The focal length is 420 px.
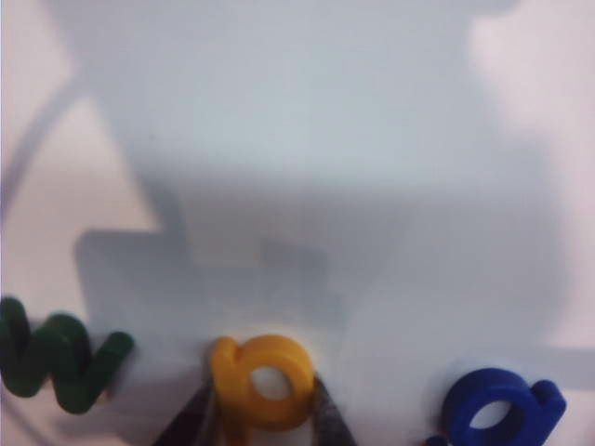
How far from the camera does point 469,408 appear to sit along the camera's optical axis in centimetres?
9.5

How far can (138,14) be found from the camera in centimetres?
7.4

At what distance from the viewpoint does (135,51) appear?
0.08 meters

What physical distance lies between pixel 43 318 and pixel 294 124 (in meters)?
0.07

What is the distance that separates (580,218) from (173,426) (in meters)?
0.09

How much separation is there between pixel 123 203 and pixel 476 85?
0.07m

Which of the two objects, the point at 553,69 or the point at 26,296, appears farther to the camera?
the point at 26,296

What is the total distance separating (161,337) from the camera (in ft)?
0.33

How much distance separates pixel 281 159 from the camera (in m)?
0.08

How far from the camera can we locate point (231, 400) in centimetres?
9.6

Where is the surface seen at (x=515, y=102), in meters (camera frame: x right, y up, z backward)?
(0.037, 0.021, -0.075)

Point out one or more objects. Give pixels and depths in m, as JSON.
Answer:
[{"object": "dark blue letter", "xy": [502, 403], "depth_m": 0.099}]

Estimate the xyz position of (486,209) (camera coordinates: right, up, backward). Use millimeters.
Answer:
(36, 2, -82)

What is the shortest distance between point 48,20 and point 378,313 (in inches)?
3.36

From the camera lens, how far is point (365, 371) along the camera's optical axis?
0.325 ft

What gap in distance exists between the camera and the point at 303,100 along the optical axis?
7.7 cm
